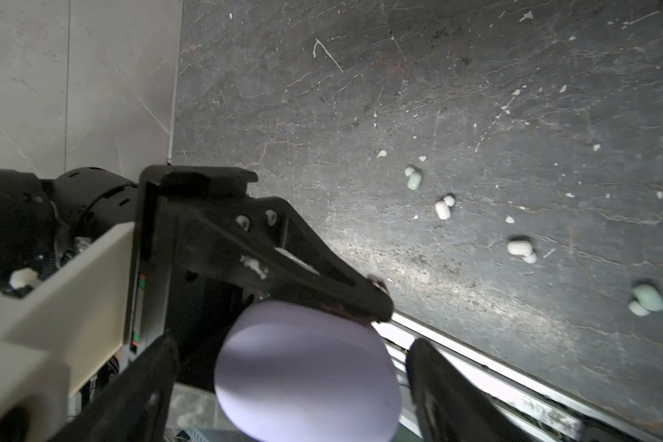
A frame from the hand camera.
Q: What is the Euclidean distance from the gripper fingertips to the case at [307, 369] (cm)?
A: 0.8 centimeters
